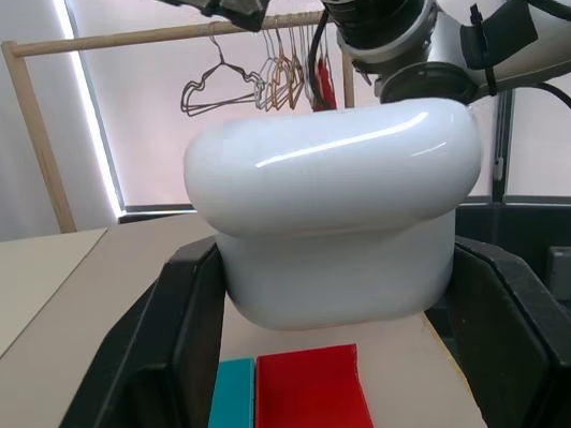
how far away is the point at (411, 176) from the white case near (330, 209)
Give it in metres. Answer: It comes to 0.015 m.
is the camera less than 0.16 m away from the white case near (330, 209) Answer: yes
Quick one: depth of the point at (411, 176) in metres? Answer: About 0.070 m.
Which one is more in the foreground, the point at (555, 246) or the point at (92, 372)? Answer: The point at (92, 372) is nearer the lens.
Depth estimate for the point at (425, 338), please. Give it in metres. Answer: Close to 0.329 m.
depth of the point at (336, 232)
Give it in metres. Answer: Around 0.079 m.
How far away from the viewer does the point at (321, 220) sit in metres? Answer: Depth: 0.074 m.
